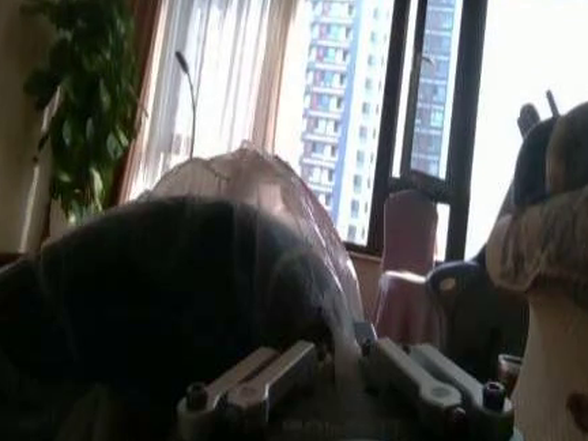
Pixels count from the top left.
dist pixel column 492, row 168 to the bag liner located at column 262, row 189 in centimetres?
345 cm
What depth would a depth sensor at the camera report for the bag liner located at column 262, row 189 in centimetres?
25 cm
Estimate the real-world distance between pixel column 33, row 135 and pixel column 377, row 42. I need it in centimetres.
263 cm
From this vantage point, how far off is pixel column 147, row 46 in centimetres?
360 cm
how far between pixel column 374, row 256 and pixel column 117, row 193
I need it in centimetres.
198 cm
